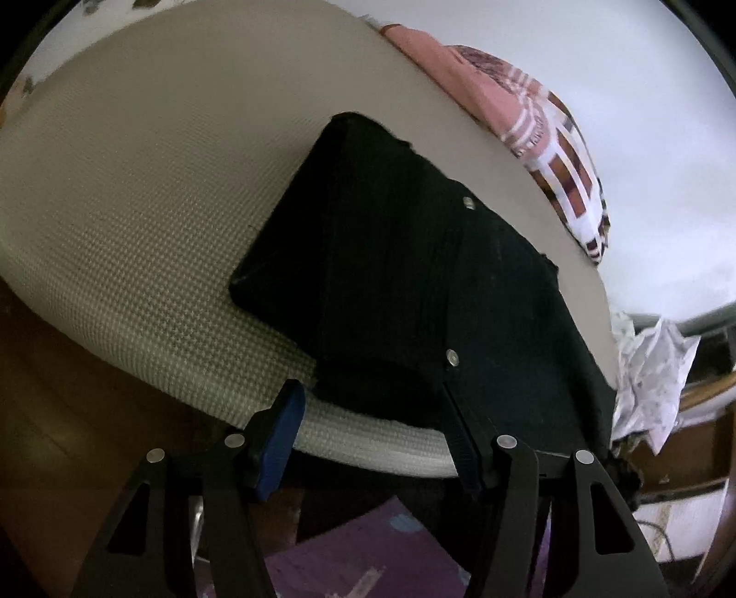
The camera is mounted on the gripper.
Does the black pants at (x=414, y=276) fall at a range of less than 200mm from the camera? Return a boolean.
True
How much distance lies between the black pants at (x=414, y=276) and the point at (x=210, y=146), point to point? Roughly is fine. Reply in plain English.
Taking depth into account, the black pants at (x=414, y=276) and the point at (x=210, y=146) are 150mm apart.
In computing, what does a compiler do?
A compiler translates source code written in a programming language into another form, such as machine code.
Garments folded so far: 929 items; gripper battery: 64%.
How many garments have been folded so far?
So far, 929 items have been folded.
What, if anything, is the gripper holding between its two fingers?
The gripper's fingers are spread apart and it doesn't appear to be holding anything.
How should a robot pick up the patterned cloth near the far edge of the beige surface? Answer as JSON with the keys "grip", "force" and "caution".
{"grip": "pinch a raised fold of the cloth", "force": "light but firm", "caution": "lift slowly so it does not snag or drag other items"}
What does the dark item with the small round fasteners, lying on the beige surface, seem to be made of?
Woven fabric
